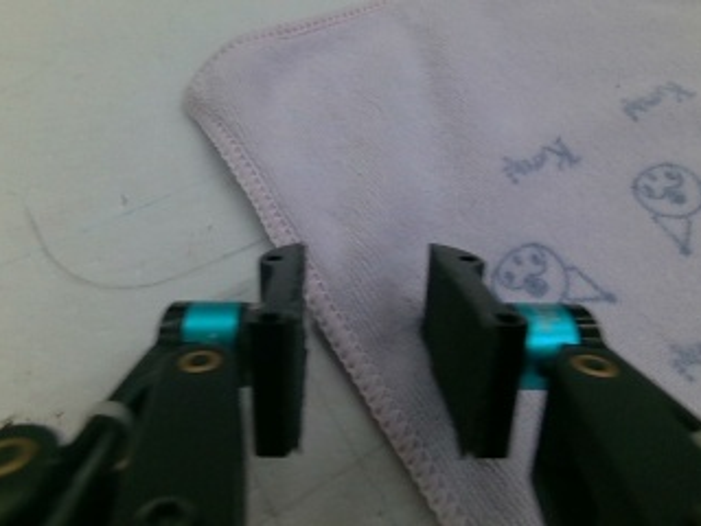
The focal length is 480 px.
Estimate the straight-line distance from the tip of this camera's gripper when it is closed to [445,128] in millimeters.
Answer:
53

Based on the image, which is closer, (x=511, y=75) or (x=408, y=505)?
(x=408, y=505)

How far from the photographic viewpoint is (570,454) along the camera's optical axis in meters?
0.064

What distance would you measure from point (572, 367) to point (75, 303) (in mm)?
103

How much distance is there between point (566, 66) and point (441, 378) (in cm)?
12.3

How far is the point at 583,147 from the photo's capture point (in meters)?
0.141

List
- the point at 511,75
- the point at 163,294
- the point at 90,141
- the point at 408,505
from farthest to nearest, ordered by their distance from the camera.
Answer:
the point at 511,75, the point at 90,141, the point at 163,294, the point at 408,505

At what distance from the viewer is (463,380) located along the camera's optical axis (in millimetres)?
79

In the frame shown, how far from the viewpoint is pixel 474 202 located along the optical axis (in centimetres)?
11.6

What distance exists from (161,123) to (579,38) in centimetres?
14.3

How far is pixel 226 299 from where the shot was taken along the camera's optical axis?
0.366ft

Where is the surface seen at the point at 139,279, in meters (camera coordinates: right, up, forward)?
(-0.051, -0.004, 0.112)

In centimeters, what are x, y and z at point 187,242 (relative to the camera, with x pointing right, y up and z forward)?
(-4.1, 0.5, 11.8)

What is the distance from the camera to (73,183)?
0.404 feet

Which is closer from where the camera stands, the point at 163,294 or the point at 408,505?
the point at 408,505

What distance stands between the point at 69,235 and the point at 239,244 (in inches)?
1.71

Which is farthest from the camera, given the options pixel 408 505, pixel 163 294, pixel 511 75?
pixel 511 75

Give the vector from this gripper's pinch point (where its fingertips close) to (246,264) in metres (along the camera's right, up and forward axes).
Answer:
(-0.028, 0.007, 0.003)

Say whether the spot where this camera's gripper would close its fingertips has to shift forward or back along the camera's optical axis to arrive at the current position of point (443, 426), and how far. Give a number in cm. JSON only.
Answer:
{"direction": "back", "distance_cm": 2.6}

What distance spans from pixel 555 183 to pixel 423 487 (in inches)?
3.39

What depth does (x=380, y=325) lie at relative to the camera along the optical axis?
9.5 centimetres

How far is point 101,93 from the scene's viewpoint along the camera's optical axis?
140 millimetres

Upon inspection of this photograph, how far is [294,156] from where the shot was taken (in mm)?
122

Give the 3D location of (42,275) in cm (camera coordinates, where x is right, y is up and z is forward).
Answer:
(-7.4, -0.3, 11.0)

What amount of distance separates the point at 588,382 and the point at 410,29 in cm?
13.2

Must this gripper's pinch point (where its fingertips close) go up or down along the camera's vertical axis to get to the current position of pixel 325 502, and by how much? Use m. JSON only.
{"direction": "down", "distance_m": 0.040}

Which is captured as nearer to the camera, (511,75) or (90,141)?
(90,141)
